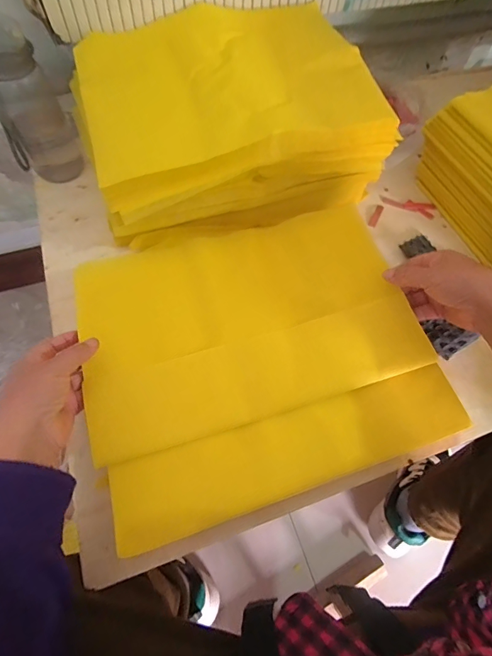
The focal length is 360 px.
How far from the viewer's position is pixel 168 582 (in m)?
0.519

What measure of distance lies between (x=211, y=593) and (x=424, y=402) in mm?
561

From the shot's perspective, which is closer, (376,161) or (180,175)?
(180,175)

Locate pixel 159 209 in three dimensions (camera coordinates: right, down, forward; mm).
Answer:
(-99, -136, 412)

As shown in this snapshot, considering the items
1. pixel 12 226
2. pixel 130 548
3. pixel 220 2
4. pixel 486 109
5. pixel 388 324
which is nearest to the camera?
pixel 130 548

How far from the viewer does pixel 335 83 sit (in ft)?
1.473

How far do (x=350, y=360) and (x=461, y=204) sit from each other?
12.60 inches

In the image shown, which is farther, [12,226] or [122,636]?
[12,226]

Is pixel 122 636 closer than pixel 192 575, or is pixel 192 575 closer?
pixel 122 636

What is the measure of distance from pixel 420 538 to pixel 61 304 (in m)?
0.714

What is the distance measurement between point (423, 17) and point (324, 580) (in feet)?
3.636

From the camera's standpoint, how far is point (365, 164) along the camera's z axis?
469mm

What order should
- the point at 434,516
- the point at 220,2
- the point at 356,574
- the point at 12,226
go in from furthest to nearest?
the point at 12,226, the point at 356,574, the point at 434,516, the point at 220,2

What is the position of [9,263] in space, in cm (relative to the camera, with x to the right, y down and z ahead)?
(-57.8, -15.7, 87.9)

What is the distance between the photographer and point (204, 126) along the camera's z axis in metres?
0.410

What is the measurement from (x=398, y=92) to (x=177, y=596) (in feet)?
2.923

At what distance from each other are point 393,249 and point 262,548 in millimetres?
607

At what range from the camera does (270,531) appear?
716 mm

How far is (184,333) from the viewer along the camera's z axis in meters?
0.391

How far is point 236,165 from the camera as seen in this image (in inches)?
16.15

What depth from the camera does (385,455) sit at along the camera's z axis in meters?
0.351

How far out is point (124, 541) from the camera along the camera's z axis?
1.021 ft

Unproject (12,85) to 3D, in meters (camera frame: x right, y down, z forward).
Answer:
(-0.284, -0.295, 0.438)
